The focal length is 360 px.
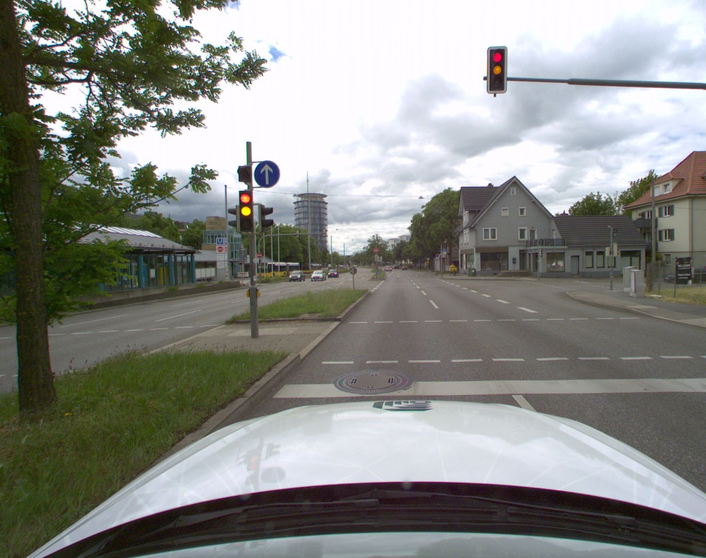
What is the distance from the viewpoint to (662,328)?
7.56 metres

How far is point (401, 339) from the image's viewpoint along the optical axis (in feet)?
24.8

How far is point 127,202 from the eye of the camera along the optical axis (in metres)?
4.37

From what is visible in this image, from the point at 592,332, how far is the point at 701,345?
1.86 m

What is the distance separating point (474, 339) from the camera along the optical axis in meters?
7.18

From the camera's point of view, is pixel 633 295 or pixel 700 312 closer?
pixel 700 312

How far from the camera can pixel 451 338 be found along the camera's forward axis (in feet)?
24.0

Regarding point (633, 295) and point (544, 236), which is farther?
point (544, 236)

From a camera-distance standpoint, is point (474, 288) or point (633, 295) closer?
point (633, 295)

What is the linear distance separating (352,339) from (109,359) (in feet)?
13.3

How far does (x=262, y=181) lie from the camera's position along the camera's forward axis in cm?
802

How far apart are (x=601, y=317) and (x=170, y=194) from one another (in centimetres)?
1069

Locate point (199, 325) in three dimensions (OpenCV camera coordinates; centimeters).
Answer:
(-424, 128, 1076)

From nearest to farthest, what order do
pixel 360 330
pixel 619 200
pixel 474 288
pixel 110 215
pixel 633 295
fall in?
pixel 110 215, pixel 360 330, pixel 633 295, pixel 474 288, pixel 619 200

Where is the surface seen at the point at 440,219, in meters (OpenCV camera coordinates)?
(14.78, -9.71, 57.31)

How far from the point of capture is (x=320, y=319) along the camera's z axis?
10195mm

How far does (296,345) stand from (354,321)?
3377 mm

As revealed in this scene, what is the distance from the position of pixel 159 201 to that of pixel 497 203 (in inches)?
1695

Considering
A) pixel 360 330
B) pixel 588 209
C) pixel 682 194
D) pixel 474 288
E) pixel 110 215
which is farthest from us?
pixel 588 209

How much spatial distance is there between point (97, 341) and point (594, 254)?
42.8 m

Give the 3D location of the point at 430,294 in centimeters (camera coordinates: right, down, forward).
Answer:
(422, 83, 1861)

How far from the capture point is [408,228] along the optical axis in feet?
205

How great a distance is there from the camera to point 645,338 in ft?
21.8
